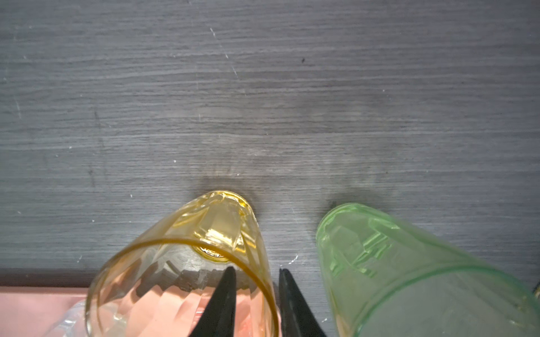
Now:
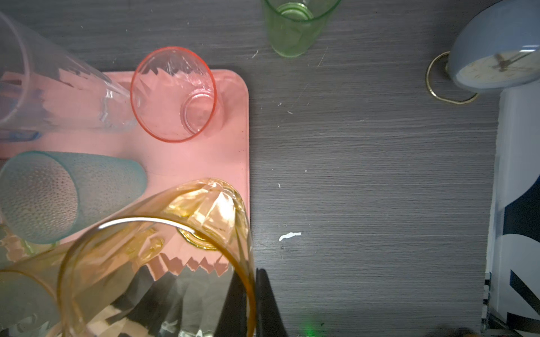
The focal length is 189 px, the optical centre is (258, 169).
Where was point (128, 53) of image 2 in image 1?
[99, 251]
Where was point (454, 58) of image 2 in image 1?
out of view
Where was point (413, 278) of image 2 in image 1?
out of view
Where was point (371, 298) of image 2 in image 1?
out of view
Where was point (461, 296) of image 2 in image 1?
out of view
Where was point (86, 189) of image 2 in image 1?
out of view
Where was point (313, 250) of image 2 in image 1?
out of view
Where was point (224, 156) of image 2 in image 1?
out of view
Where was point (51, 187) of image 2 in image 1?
out of view
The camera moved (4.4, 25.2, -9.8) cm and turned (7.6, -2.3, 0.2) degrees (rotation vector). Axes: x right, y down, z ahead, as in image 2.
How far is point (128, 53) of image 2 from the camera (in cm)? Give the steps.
Match in image 1: (99, 251)
Lens distortion: small, but non-square pixels can throw off triangulation
Estimated depth: about 27.0 cm
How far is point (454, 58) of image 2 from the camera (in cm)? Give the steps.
Match in image 1: out of view, so can't triangulate
Estimated depth: about 21.2 cm
